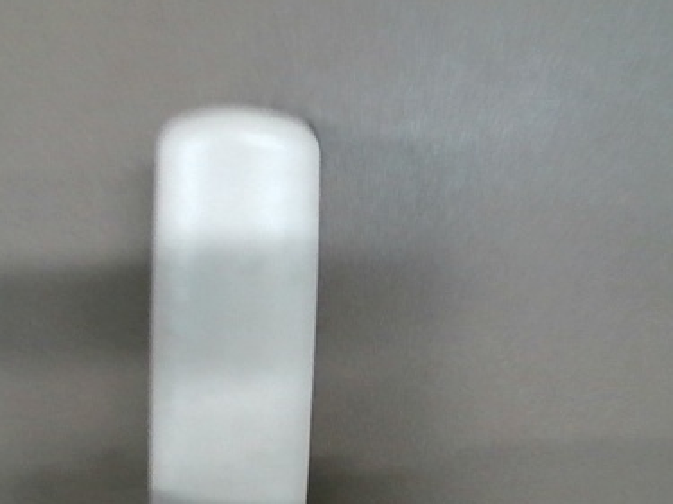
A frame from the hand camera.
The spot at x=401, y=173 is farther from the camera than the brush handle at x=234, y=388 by 40 millimetres.
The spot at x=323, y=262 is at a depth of 202 millimetres.
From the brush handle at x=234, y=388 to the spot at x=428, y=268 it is 71 millimetres.
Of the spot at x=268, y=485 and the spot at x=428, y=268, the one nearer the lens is the spot at x=268, y=485.
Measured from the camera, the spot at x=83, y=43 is 196 millimetres away.
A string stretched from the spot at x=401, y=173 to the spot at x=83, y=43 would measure 98 millimetres.
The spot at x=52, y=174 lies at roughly 199 millimetres from the camera.
